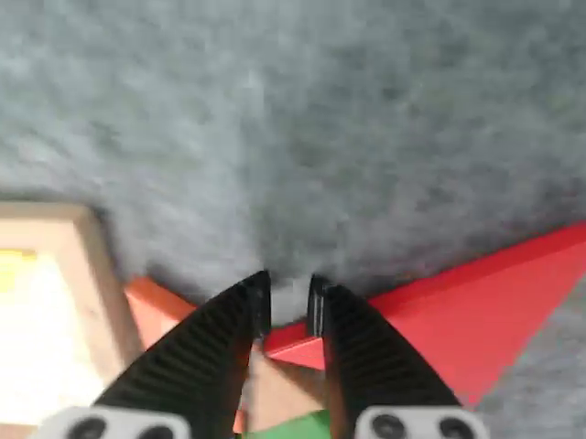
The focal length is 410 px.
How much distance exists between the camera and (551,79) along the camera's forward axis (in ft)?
0.263

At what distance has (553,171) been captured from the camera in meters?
0.091

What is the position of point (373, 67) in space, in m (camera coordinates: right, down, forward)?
(0.017, -0.029, 0.082)

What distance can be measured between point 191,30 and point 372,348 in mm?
76

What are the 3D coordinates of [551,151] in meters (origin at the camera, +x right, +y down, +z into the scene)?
(0.056, -0.013, 0.088)

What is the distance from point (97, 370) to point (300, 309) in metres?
0.069

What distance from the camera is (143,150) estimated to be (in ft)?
0.314

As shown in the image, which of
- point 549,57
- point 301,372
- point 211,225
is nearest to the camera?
point 549,57

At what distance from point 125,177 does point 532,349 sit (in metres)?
0.123

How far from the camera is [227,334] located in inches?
3.79

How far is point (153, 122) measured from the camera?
92 millimetres

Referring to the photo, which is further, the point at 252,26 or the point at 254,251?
the point at 254,251

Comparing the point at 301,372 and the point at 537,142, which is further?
the point at 301,372

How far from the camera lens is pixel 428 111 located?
0.281ft

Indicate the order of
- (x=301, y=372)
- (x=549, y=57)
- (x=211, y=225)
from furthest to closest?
(x=301, y=372)
(x=211, y=225)
(x=549, y=57)

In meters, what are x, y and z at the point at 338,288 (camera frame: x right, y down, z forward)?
(0.013, 0.020, 0.112)

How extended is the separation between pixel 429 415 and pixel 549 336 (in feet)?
0.221

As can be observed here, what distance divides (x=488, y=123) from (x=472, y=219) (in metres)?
0.024

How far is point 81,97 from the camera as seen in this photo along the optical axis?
3.51 inches

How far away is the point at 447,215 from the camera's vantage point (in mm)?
99

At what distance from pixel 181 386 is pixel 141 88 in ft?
0.202

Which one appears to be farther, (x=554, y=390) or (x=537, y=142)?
(x=554, y=390)

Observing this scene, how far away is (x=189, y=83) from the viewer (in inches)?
3.39
